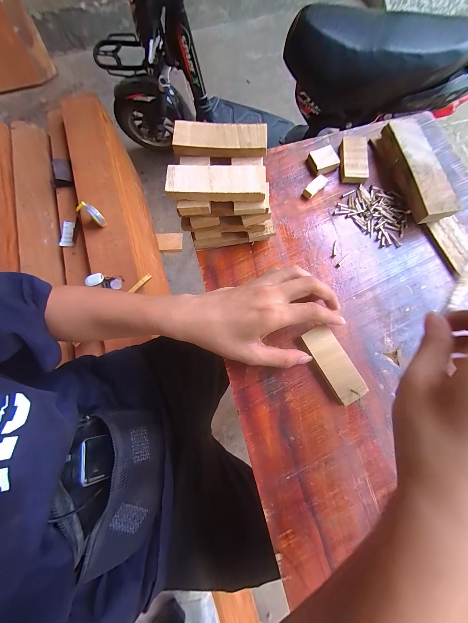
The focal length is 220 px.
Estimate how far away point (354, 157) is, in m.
0.304
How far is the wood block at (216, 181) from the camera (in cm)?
22.6
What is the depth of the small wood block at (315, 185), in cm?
30.7
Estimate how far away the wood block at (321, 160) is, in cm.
30.9
